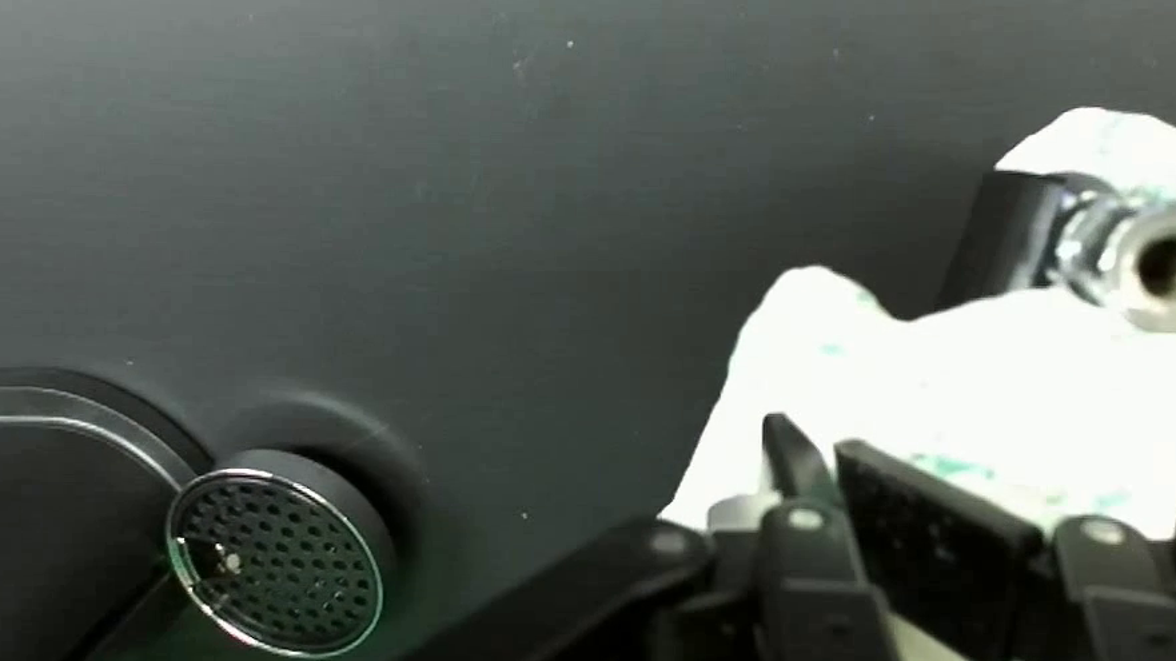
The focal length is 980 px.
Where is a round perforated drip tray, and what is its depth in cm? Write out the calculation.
Position in the image: (275, 529)
Edge pixels: (170, 516), (383, 587)
Span in pixels = √((383 − 170)² + (587 − 516)²) = 225 px
True span ≈ 8.8 cm
Depth = focal length × true span ÷ span in pixels = 980 × 8.8 ÷ 225 = 38.3 cm
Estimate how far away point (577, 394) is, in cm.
35.9
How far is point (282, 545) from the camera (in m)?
0.379
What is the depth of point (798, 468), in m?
0.146
